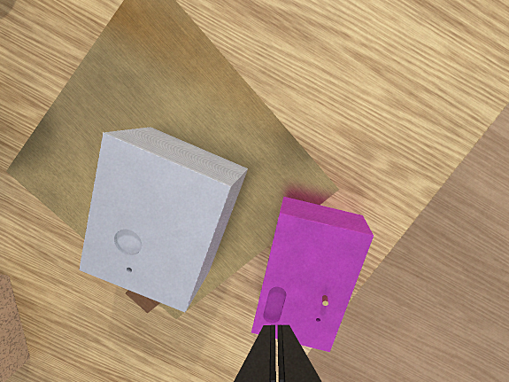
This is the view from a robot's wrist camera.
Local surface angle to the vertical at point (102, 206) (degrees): 90 degrees
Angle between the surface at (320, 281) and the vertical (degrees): 90 degrees
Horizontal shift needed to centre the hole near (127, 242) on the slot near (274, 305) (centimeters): 15.0 centimetres
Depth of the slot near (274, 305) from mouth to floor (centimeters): 0.5 centimetres
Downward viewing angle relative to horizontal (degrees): 72 degrees
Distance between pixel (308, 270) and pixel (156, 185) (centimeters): 15.6 centimetres
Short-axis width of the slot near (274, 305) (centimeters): 1.8 centimetres
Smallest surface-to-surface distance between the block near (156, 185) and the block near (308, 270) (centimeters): 4.6 centimetres
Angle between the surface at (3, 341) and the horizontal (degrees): 90 degrees
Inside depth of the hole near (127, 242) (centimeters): 0.4 centimetres
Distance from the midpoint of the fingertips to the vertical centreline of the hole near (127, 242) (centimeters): 15.3 centimetres
